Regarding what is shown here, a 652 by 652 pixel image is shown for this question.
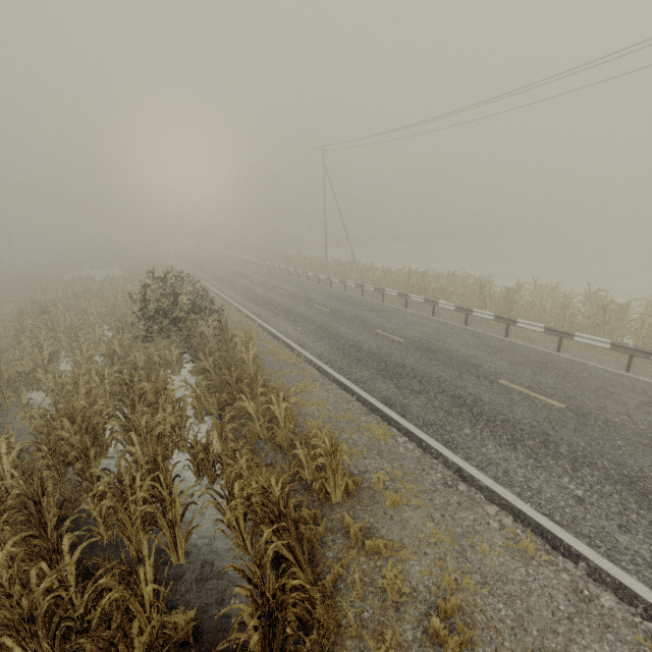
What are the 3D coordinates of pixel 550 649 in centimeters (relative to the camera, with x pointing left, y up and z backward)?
(-275, -396, -399)

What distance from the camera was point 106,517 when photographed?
230 inches

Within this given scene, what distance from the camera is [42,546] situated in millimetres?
4070

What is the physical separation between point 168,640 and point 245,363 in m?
6.95

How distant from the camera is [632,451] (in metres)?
6.68

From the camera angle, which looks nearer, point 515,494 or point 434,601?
point 434,601

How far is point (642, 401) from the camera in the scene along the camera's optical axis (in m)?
8.38

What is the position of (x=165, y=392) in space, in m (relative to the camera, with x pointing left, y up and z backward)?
(4.08, -1.70, -8.30)

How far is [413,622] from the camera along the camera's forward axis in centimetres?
432

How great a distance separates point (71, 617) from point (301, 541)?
3245 mm

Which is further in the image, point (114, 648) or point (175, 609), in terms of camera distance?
point (175, 609)

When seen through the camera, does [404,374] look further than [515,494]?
Yes

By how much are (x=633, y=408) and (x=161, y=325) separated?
15.3m

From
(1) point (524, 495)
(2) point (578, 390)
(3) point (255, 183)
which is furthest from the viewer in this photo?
(3) point (255, 183)

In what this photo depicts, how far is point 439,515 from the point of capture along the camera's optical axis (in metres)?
5.82

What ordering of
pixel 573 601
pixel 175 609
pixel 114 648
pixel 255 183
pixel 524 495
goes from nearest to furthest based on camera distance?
pixel 114 648, pixel 573 601, pixel 175 609, pixel 524 495, pixel 255 183

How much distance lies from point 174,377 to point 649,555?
13.2 meters

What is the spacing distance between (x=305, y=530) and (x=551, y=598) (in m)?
3.60

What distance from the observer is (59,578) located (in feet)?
14.1

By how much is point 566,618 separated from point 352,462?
3.99m

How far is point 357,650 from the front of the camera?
4.14 meters
